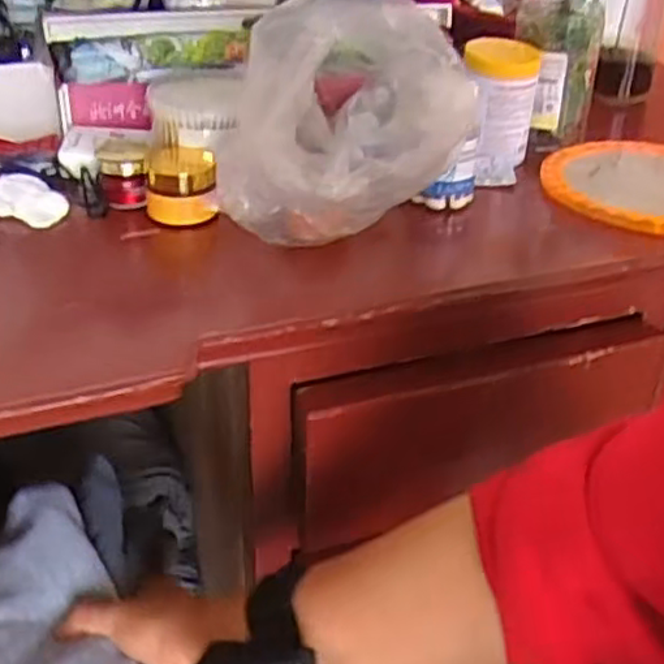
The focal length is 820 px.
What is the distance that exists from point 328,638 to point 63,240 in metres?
0.38

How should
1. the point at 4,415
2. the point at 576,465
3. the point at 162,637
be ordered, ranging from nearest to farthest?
the point at 576,465 < the point at 4,415 < the point at 162,637

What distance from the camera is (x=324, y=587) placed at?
1.526 feet

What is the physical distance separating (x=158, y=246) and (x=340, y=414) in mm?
202

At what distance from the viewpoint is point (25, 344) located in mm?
729

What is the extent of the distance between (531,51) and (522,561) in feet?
1.59

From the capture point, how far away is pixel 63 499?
0.61 m

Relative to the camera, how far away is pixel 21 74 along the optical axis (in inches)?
26.75

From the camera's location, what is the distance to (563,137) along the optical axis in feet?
2.54

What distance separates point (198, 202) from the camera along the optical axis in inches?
23.86

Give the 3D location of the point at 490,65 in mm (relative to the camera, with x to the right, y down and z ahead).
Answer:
(136, -230, 689)

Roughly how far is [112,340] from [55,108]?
0.21 meters

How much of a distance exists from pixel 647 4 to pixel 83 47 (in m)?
0.58

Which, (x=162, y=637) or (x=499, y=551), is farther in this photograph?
(x=162, y=637)

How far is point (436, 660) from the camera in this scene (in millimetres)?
436

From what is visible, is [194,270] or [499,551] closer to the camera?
[499,551]

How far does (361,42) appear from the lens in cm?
65.0

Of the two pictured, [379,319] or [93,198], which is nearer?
[379,319]

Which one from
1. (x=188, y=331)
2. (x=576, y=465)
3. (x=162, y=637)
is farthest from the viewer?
(x=188, y=331)

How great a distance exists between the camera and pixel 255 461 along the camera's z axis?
1.930ft

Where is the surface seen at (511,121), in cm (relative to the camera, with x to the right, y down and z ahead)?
(15.9, -18.6, 71.0)

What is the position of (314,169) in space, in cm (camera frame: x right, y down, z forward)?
(-1.1, -10.6, 52.7)

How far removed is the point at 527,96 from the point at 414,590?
0.46 m
